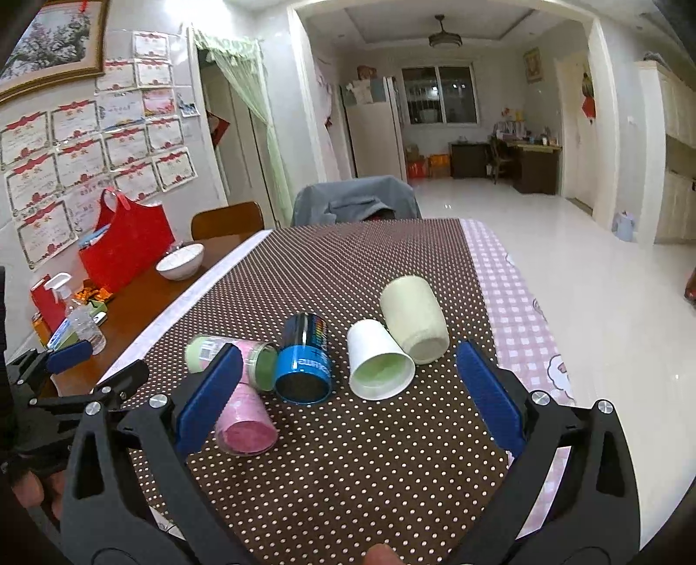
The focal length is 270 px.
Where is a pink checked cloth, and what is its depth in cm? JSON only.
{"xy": [513, 296], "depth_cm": 39.6}
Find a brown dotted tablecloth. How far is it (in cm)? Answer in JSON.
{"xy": [348, 456], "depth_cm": 22.7}
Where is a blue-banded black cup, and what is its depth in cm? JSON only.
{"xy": [304, 361], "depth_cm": 28.0}
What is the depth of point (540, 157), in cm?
278.3
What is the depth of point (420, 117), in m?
4.19
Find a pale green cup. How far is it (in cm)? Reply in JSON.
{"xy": [413, 320], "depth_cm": 30.9}
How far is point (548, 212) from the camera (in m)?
2.48
